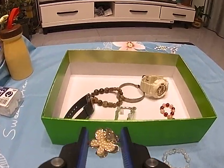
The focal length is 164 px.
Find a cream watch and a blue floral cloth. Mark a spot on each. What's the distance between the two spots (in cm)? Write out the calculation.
Cream watch: at (154, 86), depth ≈ 33.0 cm
Blue floral cloth: at (11, 155), depth ≈ 23.7 cm
Difference in the image plane ≈ 29.7 cm
Depth difference = 33.0 − 23.7 = 9.3 cm
Straight-line distance = √(difference in the image plane² + depth difference²) = √(29.7² + 9.3²) = 31.1 cm
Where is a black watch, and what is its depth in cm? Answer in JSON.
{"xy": [81, 105], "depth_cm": 30.4}
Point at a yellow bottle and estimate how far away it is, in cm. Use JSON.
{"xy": [17, 54], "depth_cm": 36.4}
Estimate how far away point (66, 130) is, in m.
0.232
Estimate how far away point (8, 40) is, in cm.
33.1
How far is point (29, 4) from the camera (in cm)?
156.9
